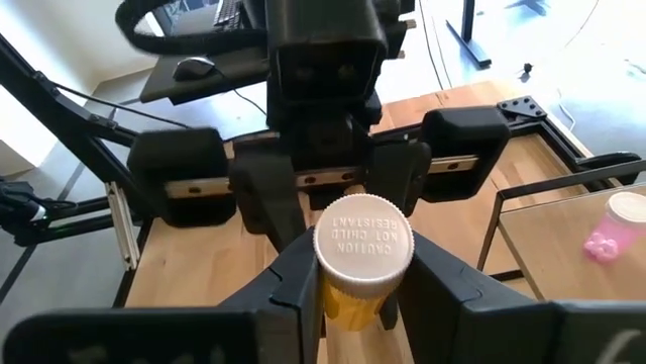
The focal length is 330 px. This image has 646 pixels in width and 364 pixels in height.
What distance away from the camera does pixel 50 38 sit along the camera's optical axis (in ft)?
9.26

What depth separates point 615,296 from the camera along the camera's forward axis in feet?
0.79

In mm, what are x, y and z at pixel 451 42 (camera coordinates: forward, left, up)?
(2491, -935, 1065)

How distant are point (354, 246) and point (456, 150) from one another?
0.349 ft

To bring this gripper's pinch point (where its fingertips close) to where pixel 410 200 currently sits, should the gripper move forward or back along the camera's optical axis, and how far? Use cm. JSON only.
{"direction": "forward", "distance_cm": 3.7}

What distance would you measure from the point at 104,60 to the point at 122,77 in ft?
0.66

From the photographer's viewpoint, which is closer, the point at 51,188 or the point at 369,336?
the point at 369,336

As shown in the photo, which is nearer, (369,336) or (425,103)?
(369,336)

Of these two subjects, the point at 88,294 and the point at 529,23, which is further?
the point at 529,23

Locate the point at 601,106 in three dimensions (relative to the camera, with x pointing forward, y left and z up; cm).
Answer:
(174.2, -146.2, 40.6)

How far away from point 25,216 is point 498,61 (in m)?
2.51

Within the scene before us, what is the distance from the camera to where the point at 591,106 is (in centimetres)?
175.4

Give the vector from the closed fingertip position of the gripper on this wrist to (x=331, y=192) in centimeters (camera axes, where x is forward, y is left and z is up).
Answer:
(6.7, 1.0, 1.3)

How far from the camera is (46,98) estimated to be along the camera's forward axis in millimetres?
427

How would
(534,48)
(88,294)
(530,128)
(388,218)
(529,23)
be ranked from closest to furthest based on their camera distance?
(388,218)
(530,128)
(88,294)
(534,48)
(529,23)

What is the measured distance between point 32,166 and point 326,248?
3286 mm

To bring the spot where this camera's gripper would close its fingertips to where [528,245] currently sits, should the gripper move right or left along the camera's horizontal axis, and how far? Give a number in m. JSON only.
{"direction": "right", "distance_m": 0.163}

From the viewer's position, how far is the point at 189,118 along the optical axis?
819 mm

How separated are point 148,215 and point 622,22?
3.02m

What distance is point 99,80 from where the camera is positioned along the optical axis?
126.54 inches

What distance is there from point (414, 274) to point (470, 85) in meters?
0.69

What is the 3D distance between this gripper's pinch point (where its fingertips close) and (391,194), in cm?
3.7

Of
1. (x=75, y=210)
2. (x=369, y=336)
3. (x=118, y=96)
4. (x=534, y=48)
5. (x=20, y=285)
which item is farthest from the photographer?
(x=118, y=96)

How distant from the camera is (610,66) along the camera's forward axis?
193.3cm

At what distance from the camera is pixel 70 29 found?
2.83 m

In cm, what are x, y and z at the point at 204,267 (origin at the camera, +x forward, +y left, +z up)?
(51.6, 19.9, -13.5)

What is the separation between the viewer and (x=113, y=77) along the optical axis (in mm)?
3210
